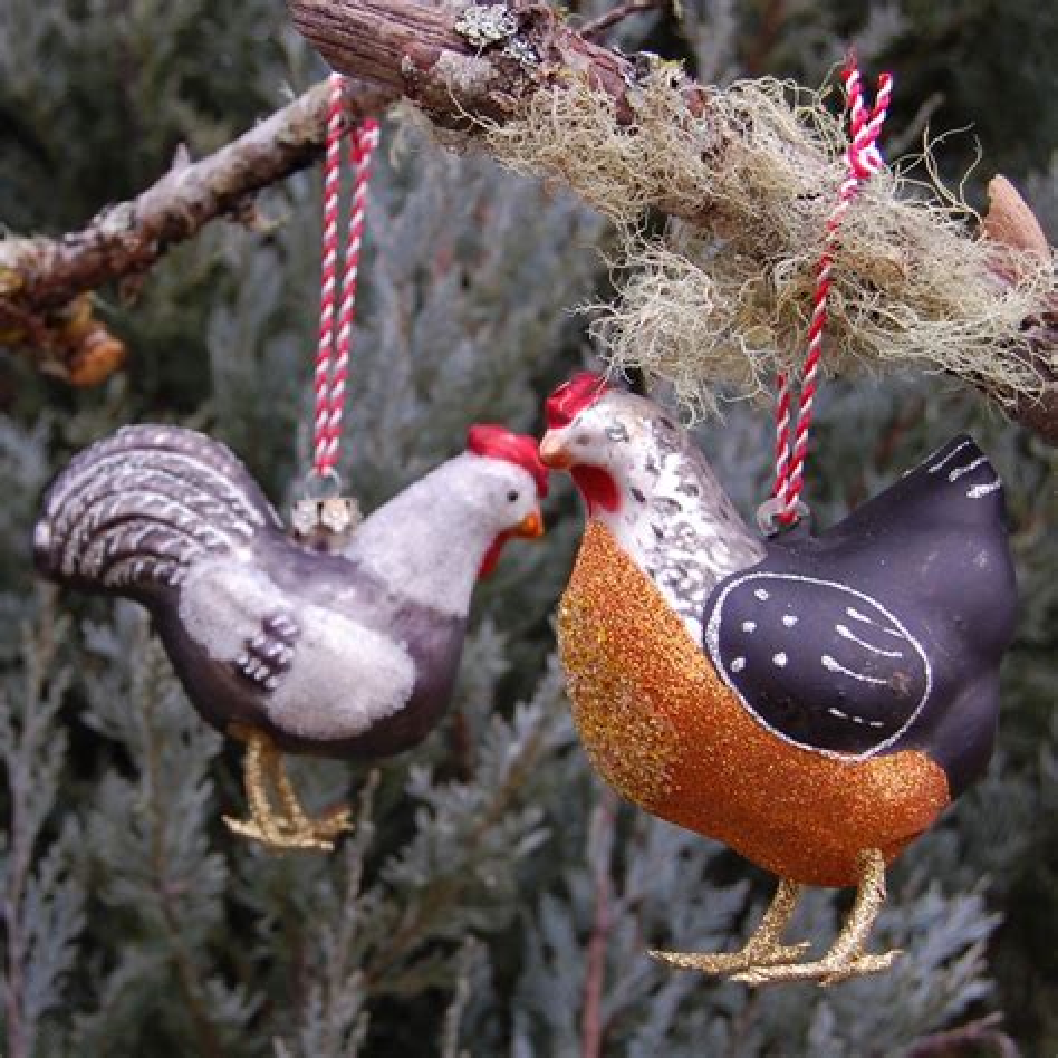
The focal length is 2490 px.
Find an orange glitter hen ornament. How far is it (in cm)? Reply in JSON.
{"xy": [777, 661], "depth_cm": 36.4}
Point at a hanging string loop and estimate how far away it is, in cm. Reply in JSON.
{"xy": [815, 331], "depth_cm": 37.1}
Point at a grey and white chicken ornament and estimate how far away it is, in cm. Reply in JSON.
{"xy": [293, 594], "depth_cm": 42.6}
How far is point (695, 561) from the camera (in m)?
0.376
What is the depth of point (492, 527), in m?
0.444
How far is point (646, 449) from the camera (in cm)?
38.2
